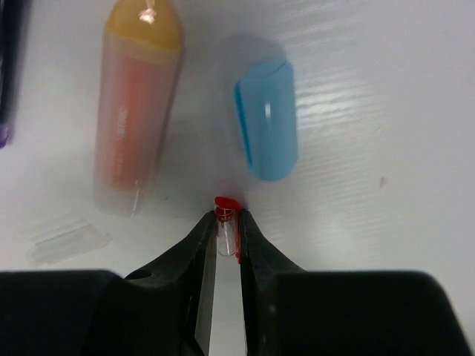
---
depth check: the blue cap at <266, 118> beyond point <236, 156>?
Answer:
no
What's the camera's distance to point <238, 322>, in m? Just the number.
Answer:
0.225
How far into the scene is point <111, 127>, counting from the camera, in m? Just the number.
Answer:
0.109
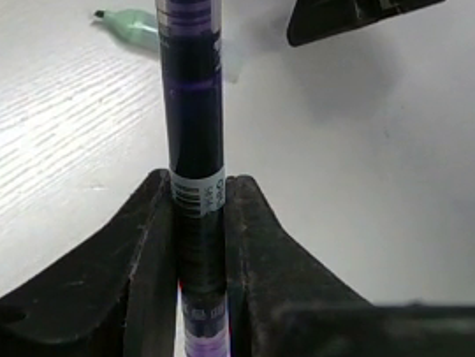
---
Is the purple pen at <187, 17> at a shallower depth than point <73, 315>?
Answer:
no
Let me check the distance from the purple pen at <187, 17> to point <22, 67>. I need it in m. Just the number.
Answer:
0.336
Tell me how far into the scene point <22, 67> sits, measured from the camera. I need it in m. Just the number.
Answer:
0.409
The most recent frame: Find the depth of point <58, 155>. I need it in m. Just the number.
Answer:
0.398
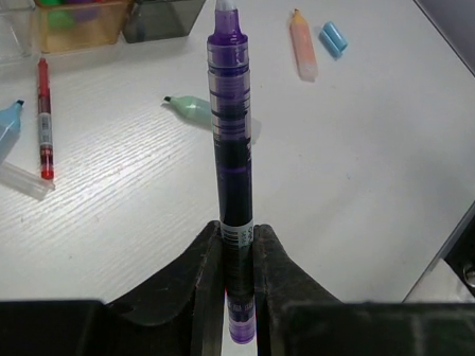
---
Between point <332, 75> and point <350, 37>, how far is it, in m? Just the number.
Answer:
0.084
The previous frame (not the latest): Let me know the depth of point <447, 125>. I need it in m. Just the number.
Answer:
0.528
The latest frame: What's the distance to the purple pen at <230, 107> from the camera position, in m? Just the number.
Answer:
0.098
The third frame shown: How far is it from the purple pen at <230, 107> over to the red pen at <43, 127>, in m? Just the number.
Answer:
0.303
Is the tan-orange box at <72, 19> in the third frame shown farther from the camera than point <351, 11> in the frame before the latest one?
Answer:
no
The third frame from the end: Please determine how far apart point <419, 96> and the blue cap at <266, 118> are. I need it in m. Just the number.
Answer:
0.063
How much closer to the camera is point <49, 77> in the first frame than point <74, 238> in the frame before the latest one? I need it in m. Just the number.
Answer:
0.278
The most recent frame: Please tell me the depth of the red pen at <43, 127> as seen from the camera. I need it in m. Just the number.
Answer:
0.354
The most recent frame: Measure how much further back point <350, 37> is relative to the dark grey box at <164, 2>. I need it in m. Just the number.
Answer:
0.185
